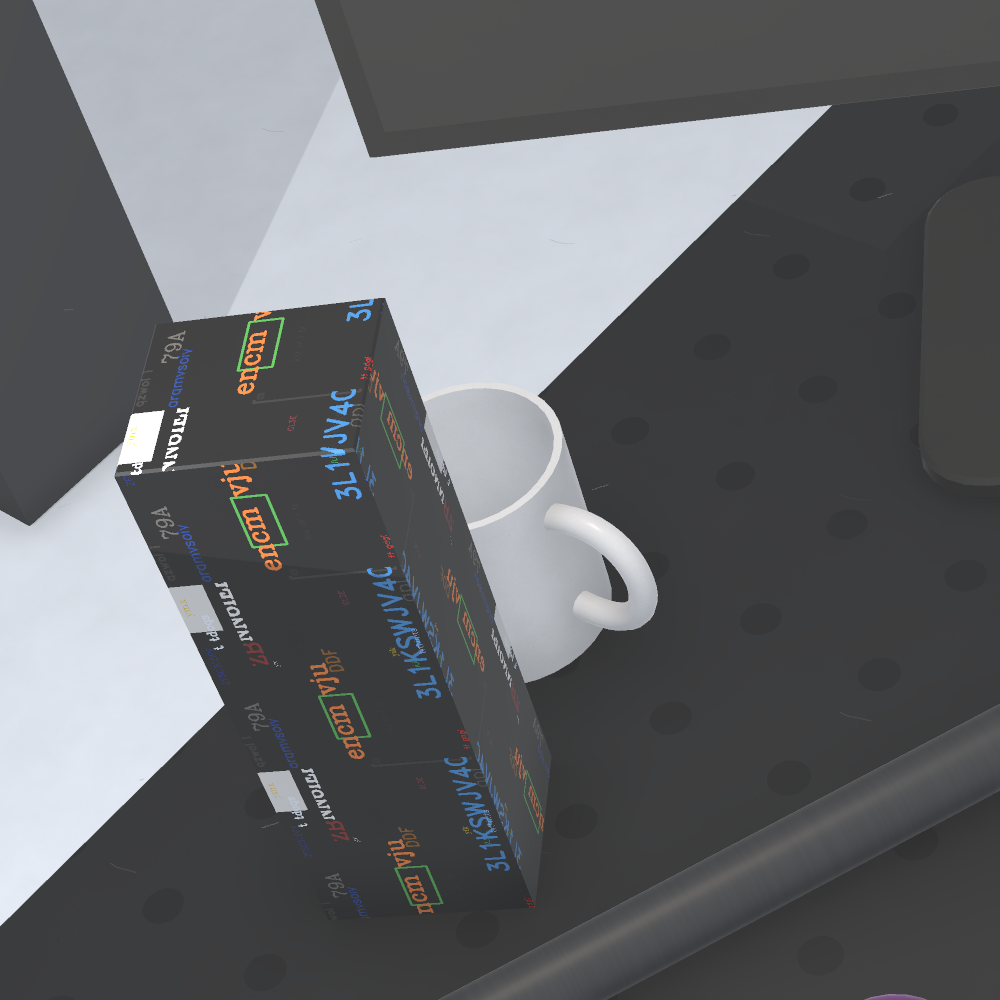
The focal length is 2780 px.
Query: For this image, determine the depth of the point at (x=398, y=637).
Result: 826 mm
Query: For this image, determine the depth of the point at (x=409, y=725).
Result: 855 mm
Query: For this image, determine the depth of the box at pixel (x=341, y=606).
Result: 818 mm
Query: For this image, determine the depth of the point at (x=474, y=205).
Result: 2544 mm
